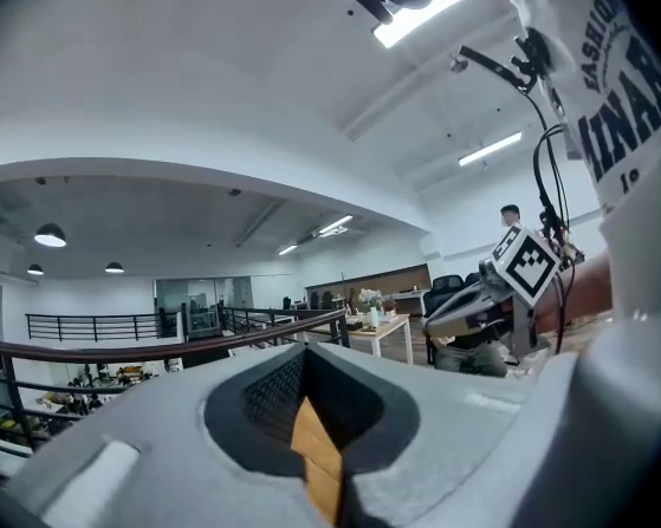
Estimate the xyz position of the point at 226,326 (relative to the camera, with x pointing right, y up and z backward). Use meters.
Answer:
(-3.515, -2.201, -5.357)

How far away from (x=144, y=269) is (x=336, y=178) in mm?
5831

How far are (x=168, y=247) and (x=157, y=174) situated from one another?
5.030 metres

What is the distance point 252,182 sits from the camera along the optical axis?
4.095 ft

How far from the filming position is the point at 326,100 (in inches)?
74.40

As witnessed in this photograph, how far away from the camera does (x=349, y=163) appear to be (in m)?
2.267

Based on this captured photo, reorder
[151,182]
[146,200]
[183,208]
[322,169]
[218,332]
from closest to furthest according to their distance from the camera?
[322,169] < [151,182] < [146,200] < [183,208] < [218,332]

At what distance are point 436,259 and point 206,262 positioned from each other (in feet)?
21.767

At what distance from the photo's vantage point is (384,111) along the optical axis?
1.958 metres

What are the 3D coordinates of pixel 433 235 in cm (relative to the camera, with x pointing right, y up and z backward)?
(250.4, 66.7, -408.0)

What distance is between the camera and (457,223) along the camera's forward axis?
3.782 metres

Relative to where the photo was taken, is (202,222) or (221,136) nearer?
(221,136)

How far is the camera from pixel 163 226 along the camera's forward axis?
3.607 m

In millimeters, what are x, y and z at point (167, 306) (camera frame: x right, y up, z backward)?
(-5069, -1412, -4229)

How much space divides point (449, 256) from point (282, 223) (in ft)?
15.189

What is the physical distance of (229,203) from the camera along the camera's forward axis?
12.037 feet

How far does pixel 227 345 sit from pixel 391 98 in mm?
3175

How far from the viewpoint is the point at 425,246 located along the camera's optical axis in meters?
4.217

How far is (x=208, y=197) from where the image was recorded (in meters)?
3.229

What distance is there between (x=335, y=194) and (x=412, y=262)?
365.3 cm

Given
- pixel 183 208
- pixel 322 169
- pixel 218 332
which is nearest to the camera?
pixel 322 169

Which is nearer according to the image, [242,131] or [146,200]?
[242,131]

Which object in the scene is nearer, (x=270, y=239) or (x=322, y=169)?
(x=322, y=169)
